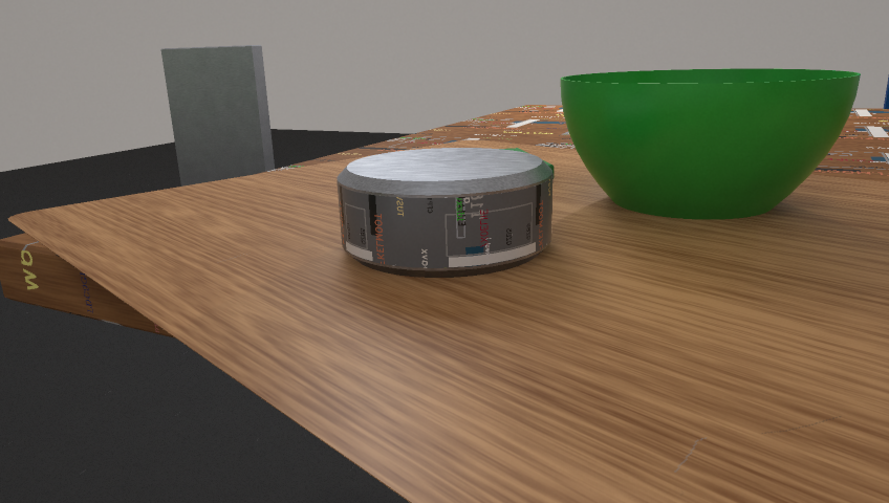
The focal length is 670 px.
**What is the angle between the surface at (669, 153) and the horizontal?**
Roughly 67 degrees.

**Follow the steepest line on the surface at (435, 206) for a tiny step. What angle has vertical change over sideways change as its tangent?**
Roughly 90 degrees.

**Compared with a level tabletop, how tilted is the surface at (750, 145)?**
Roughly 72 degrees.

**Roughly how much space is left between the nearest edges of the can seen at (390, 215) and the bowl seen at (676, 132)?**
Roughly 0.04 m.

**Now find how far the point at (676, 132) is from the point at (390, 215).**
Roughly 0.13 m.

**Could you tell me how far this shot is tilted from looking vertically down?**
Roughly 73 degrees.

